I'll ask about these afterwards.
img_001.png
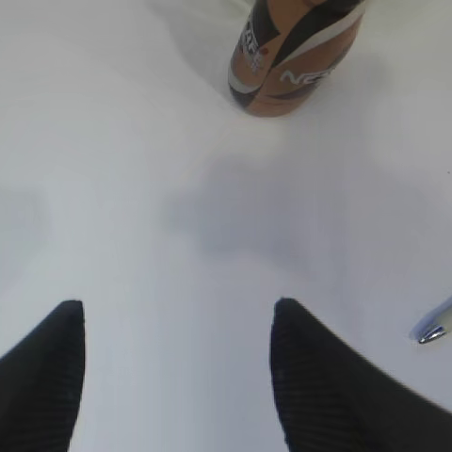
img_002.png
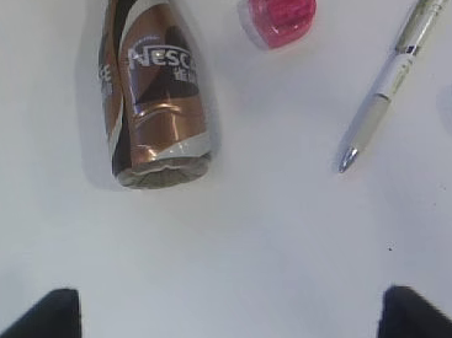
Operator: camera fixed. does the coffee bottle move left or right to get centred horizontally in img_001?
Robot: left
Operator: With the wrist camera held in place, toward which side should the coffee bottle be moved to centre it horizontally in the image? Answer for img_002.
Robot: right
